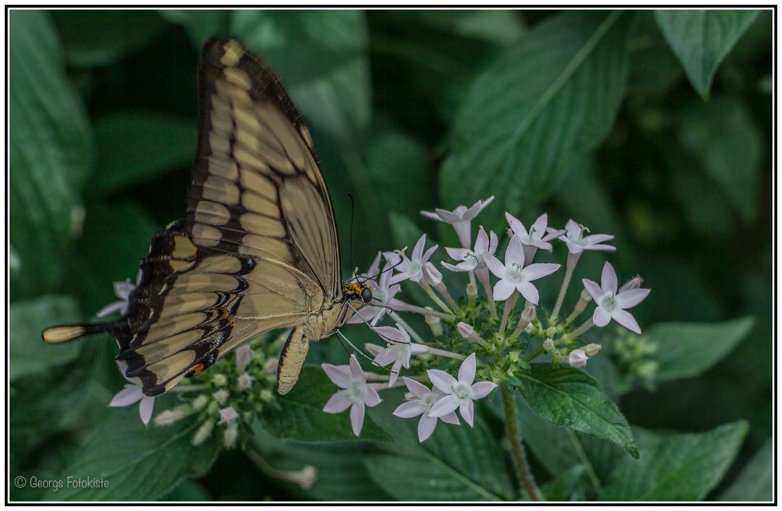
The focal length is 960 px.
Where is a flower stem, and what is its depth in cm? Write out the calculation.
Location: (518, 446)
Edge pixels: (501, 385), (532, 500)
Apparent size = √((532 − 501)² + (500 − 385)²) = 119 px
True size ≈ 2.6 cm
Distance from the camera = focal length × true size ÷ apparent size = 960 × 2.6 ÷ 119 = 21.0 cm
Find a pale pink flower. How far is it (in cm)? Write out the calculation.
Location: (350, 393)
Edge pixels: (350, 355), (360, 434)
Apparent size = √((360 − 350)² + (434 − 355)²) = 80 px
True size ≈ 1.6 cm
Distance from the camera = focal length × true size ÷ apparent size = 960 × 1.6 ÷ 80 = 19.2 cm
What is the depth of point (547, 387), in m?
0.190
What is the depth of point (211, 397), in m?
0.212
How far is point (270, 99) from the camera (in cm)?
19.2
